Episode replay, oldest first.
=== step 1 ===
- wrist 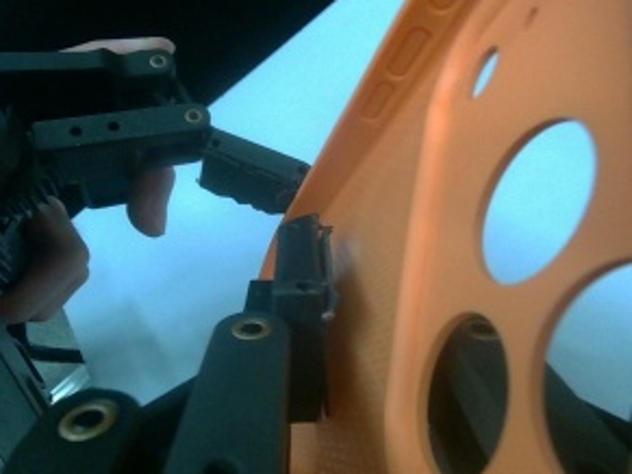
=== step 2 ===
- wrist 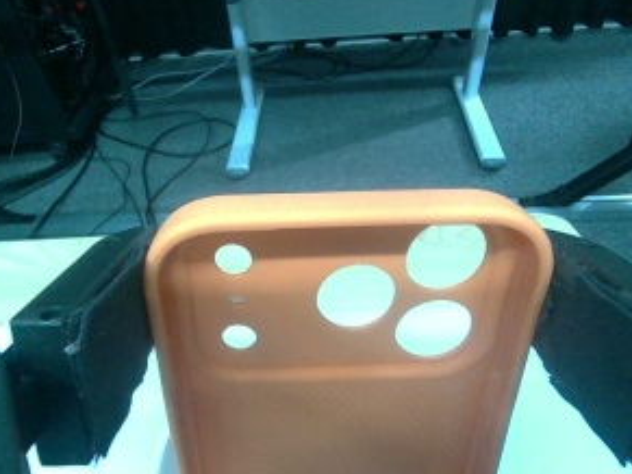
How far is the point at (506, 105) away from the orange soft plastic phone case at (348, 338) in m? Around 1.719 m, point to point.
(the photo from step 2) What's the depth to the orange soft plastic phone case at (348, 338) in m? About 0.096 m.
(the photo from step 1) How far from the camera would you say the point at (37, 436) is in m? About 0.049 m from the camera.
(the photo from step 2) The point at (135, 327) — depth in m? Close to 0.082 m.
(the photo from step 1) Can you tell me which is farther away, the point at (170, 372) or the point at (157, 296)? The point at (157, 296) is more distant.
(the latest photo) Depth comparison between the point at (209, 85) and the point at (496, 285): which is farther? The point at (209, 85) is further.
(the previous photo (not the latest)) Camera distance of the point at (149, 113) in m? About 0.136 m.
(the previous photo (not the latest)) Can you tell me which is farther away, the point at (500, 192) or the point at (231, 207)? I'd go with the point at (231, 207).
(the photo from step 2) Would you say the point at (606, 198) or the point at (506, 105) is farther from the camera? The point at (506, 105) is more distant.
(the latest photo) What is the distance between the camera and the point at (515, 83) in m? Roughly 1.717 m from the viewpoint.
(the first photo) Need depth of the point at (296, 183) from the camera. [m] 0.141 m, roughly.
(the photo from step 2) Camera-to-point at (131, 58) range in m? Looks like 1.987 m.
